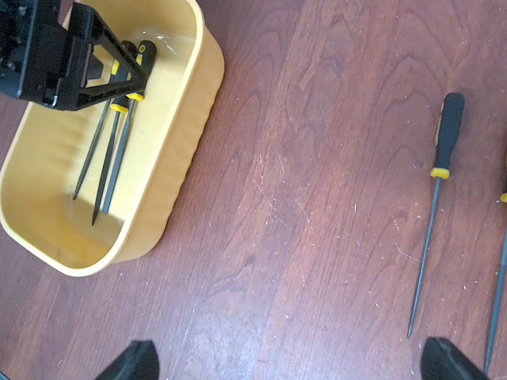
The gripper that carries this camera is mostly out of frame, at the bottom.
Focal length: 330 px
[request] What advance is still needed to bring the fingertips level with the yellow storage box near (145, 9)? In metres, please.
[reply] 0.305 m.
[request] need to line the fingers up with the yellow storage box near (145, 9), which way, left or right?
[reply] Left.
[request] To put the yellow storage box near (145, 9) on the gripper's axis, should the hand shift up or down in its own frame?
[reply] Up.
